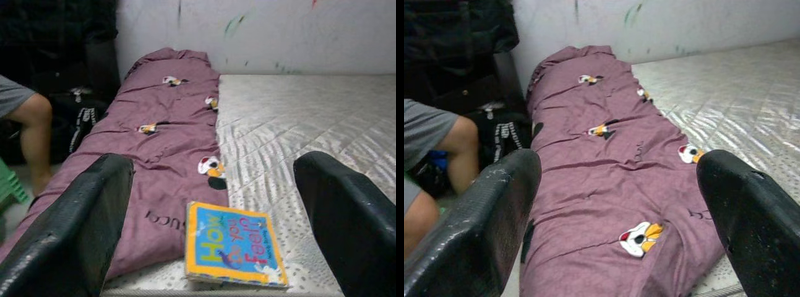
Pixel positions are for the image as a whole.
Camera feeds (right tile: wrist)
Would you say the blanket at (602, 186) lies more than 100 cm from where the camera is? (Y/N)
N
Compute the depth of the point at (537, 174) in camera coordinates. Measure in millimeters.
Maybe 101 mm.
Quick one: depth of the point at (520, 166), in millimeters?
81 mm or so.
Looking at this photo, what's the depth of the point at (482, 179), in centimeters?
Estimated at 6.9 cm.
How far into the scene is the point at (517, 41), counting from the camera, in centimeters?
Estimated at 107.6 cm.
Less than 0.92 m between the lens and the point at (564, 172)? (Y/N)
Y
